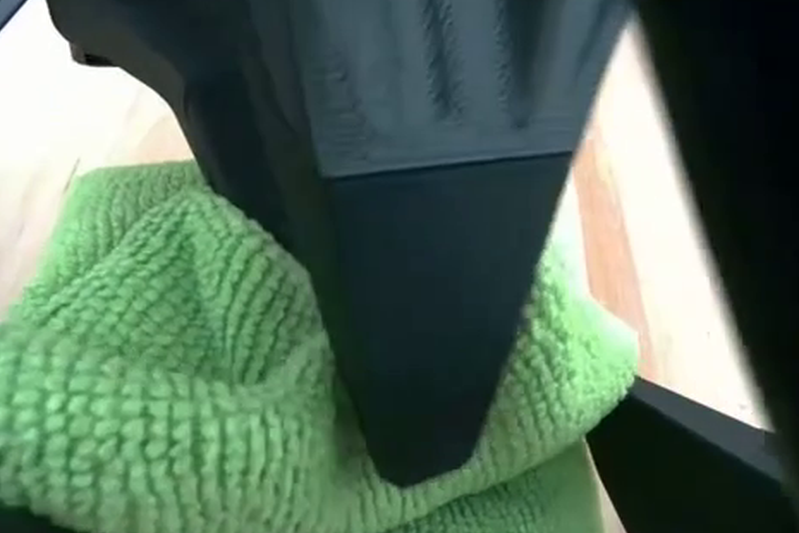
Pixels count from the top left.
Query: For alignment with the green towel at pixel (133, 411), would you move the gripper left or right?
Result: left
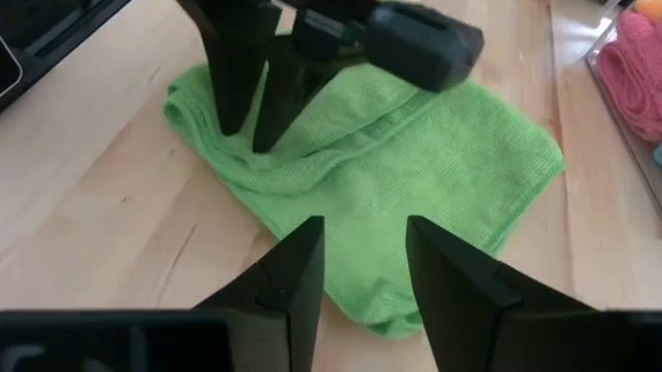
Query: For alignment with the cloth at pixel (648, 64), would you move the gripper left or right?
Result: right
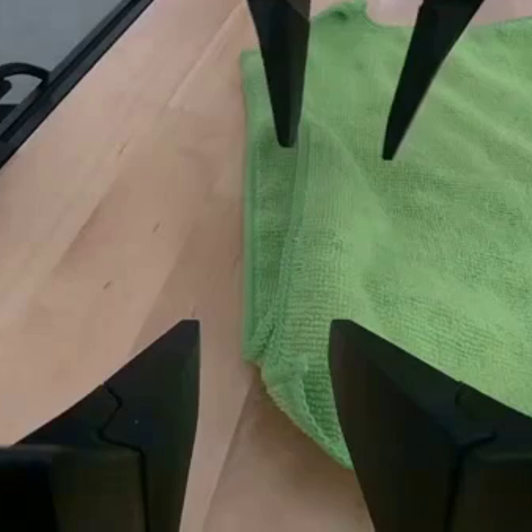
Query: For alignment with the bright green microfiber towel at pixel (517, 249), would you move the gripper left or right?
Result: right
